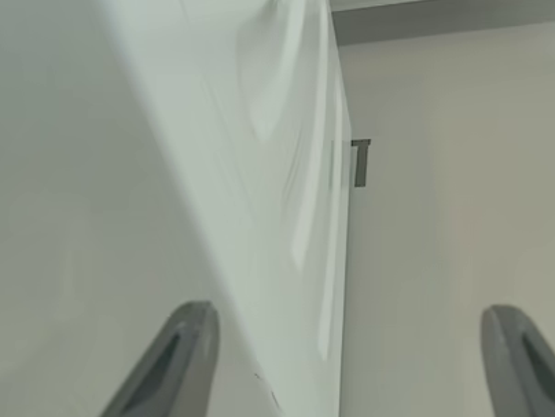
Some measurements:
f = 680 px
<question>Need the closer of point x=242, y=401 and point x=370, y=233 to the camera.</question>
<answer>point x=242, y=401</answer>
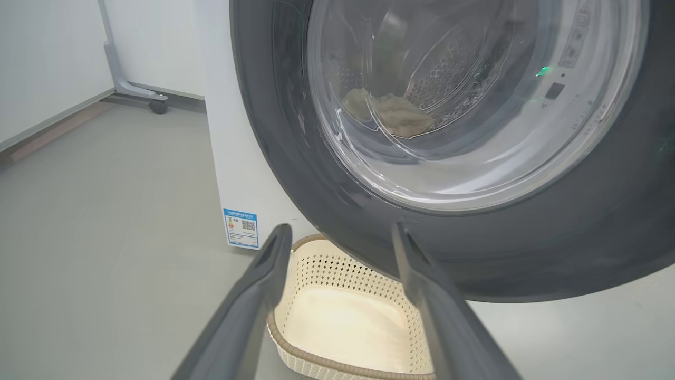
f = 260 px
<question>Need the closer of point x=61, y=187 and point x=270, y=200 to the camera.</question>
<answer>point x=270, y=200</answer>
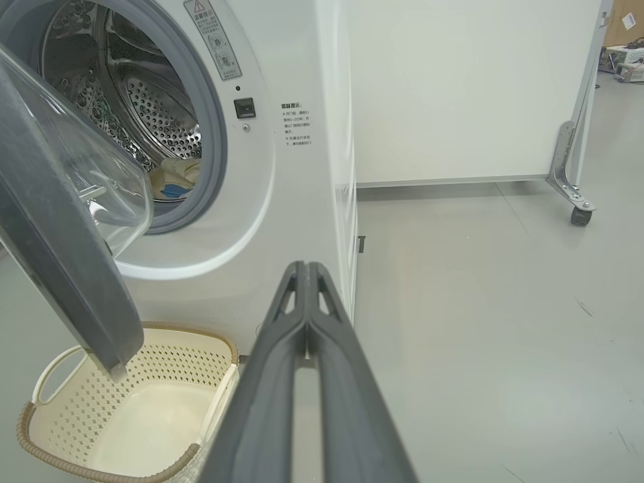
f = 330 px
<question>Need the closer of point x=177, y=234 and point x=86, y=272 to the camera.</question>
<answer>point x=86, y=272</answer>
